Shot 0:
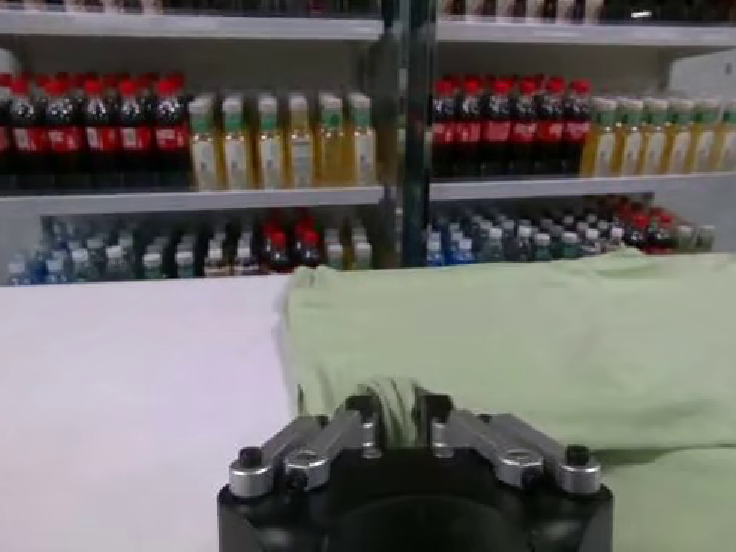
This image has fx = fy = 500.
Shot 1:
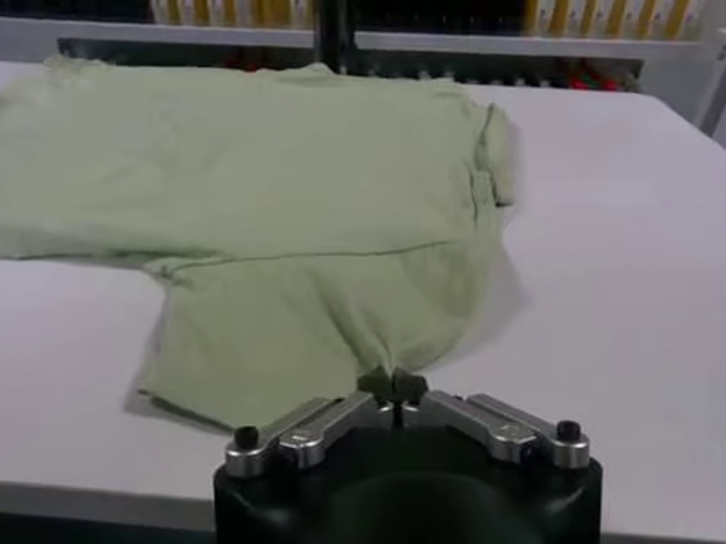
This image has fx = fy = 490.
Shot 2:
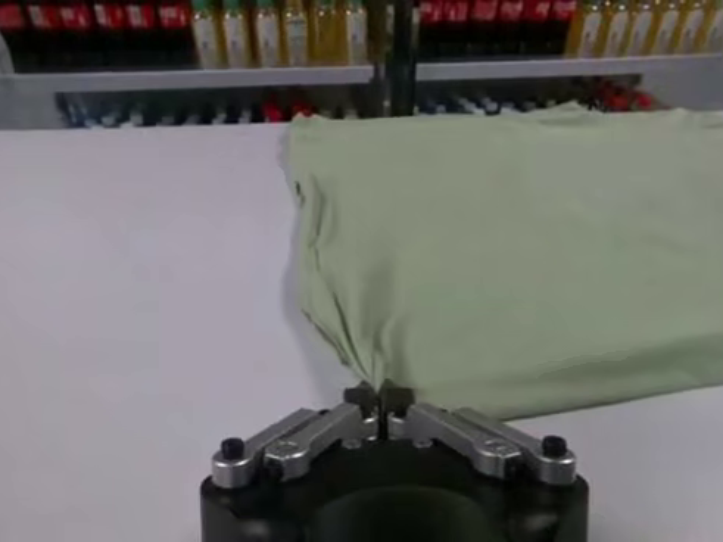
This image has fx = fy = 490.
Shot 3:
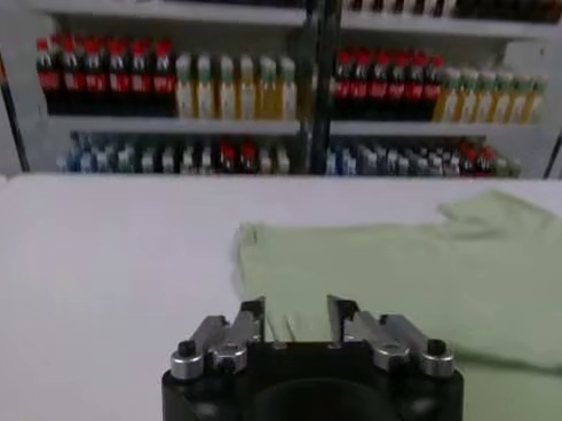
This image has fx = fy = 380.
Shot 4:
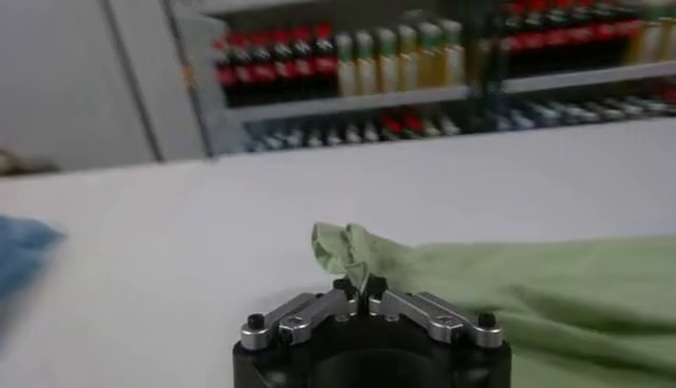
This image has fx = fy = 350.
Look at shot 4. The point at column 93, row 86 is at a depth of 1874 millimeters.
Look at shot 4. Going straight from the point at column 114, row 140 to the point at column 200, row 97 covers 1089 millimeters.
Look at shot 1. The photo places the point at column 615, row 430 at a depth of 216 millimeters.
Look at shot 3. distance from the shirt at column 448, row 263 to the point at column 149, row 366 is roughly 375 millimeters
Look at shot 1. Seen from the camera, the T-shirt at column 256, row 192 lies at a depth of 388 millimeters.
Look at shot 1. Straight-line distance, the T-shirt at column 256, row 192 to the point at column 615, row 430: 294 millimeters.
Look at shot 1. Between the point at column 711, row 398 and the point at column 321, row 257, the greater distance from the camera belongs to the point at column 321, row 257.
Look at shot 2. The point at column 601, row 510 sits 203 millimeters from the camera.
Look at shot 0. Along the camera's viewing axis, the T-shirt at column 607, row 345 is 357 millimeters out.
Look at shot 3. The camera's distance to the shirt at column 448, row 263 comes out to 488 millimeters.
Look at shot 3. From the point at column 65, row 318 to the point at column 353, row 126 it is 1208 millimeters.
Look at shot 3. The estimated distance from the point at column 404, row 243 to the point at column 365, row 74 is 1015 millimeters.
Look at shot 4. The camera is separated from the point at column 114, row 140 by 2017 millimeters.
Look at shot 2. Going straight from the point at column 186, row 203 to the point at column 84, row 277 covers 119 millimeters.
